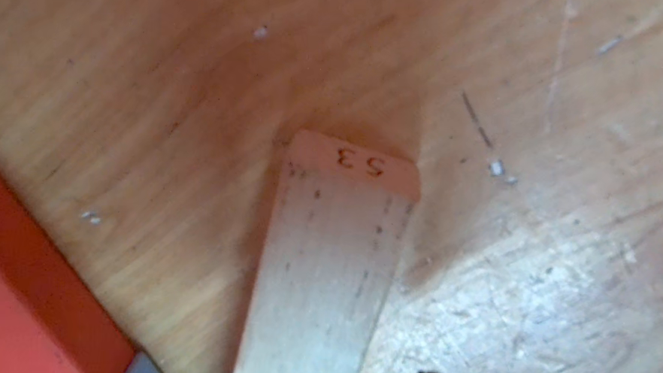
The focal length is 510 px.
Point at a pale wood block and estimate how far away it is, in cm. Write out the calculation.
Pixel: (349, 191)
Edge pixels: (252, 298), (371, 335)
Apparent size = sqrt((371 - 252)^2 + (335 - 298)^2) = 125 px
Physical size ≈ 2.4 cm
Distance from the camera = focal length * physical size / apparent size = 510 * 2.4 / 125 = 9.8 cm
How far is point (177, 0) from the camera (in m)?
0.10
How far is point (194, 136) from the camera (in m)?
0.11
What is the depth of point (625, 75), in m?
0.09
